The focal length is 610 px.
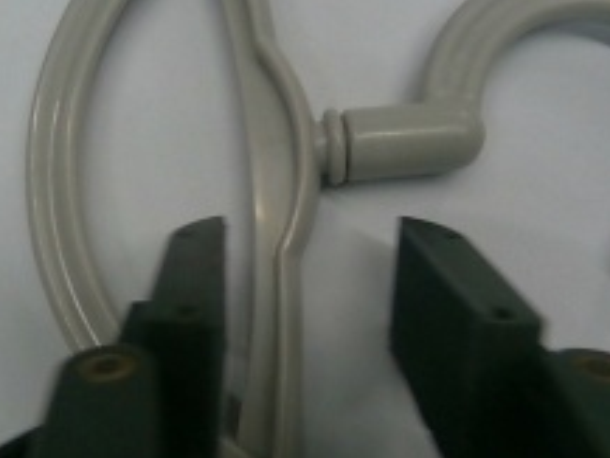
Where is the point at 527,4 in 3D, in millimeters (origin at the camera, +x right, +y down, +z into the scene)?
(42, -43, 121)

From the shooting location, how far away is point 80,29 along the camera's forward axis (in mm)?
117

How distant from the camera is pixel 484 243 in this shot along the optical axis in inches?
4.54

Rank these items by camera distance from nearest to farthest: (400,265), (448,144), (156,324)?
(156,324) → (400,265) → (448,144)

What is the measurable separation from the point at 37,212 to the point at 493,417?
0.084 m

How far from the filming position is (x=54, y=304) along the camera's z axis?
0.347 feet

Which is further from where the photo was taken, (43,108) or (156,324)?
(43,108)

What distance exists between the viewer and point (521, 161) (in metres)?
0.119

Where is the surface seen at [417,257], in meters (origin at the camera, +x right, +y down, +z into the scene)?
(0.015, 0.004, 0.086)

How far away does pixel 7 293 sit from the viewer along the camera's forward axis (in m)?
0.108

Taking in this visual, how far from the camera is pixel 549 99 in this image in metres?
0.122

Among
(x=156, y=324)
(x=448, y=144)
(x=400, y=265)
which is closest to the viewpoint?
(x=156, y=324)

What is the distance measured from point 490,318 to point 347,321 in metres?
0.044

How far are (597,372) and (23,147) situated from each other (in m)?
0.102

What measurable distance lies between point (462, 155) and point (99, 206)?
67 mm

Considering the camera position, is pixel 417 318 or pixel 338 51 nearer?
pixel 417 318

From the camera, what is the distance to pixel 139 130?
11.6 centimetres

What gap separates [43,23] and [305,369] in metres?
0.086

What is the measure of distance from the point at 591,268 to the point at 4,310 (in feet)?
0.353

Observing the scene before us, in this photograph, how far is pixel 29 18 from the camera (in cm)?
12.0

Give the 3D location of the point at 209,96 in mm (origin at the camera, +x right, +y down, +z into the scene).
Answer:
(-19, -26, 119)

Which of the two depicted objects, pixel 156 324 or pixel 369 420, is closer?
pixel 156 324

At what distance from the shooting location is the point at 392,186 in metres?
0.117
